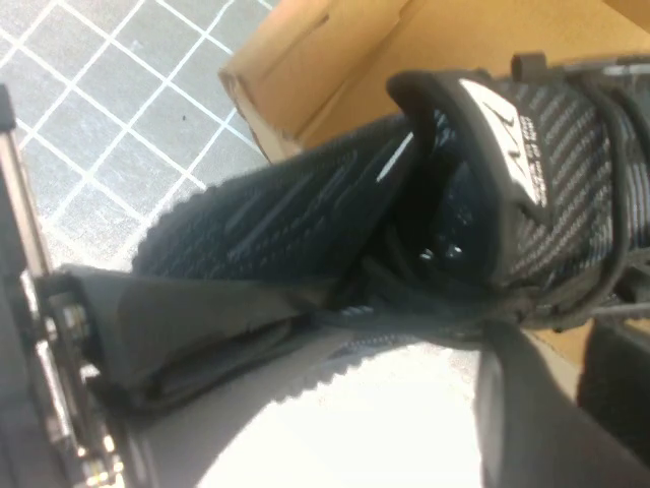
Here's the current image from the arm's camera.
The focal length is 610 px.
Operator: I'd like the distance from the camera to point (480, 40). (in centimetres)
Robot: Around 37.8cm.
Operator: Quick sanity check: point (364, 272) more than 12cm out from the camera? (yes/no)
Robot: Yes.
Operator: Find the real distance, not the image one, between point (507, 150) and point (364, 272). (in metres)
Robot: Around 0.051m.
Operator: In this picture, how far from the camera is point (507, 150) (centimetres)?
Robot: Around 14.9cm.
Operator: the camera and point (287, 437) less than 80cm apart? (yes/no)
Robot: Yes.
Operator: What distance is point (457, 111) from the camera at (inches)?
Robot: Around 5.9in.
